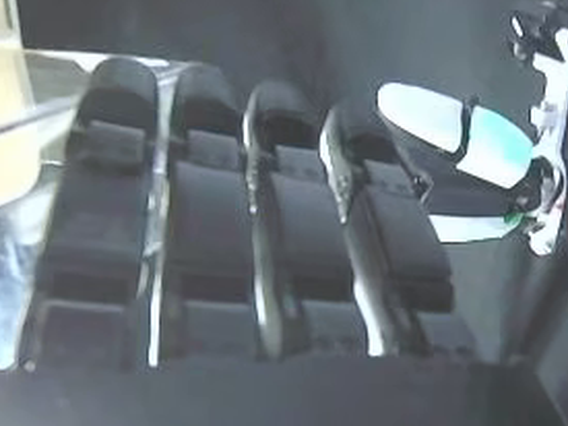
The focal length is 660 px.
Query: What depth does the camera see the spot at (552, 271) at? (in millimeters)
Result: 767mm.
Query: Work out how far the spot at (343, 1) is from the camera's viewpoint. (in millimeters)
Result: 736mm.
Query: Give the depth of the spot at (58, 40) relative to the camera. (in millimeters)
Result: 816mm.
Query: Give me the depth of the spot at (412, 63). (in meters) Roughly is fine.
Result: 0.74m.
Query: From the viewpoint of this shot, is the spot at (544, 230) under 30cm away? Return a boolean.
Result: False
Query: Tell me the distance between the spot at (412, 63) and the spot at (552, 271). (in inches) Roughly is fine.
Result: 12in.
